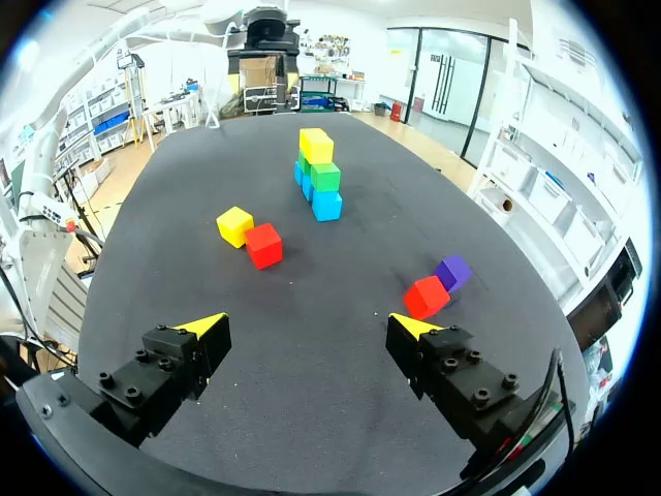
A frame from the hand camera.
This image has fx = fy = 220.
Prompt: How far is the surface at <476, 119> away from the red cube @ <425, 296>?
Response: Taking depth into account, the surface at <476, 119> and the red cube @ <425, 296> are 3.45 m apart.

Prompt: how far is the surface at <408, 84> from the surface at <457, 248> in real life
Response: The real-world distance between the surface at <457, 248> and the surface at <408, 84> is approximately 4.32 m.

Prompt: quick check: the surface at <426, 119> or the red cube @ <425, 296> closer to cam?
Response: In this photo, of the surface at <426, 119> and the red cube @ <425, 296>, the one closer to the camera is the red cube @ <425, 296>.

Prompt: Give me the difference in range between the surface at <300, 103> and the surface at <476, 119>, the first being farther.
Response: The distance from the camera to the surface at <300, 103> exceeds that to the surface at <476, 119> by 1.14 m.

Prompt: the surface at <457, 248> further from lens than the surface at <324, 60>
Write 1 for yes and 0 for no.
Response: 0

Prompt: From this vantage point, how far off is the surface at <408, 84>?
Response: The surface at <408, 84> is at a depth of 3.03 m.

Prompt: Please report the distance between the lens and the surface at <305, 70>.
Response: The surface at <305, 70> is at a depth of 2.98 m.

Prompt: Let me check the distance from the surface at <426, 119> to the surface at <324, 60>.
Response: The surface at <426, 119> and the surface at <324, 60> sit about 2.09 m from each other.

